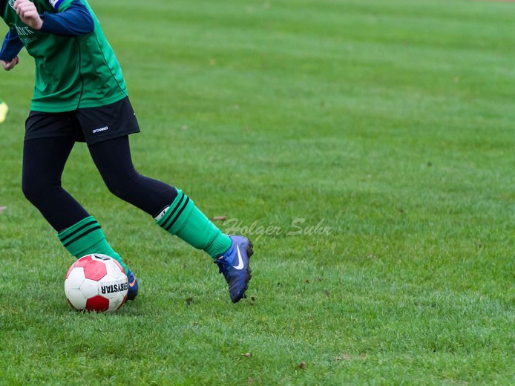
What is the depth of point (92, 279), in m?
9.484
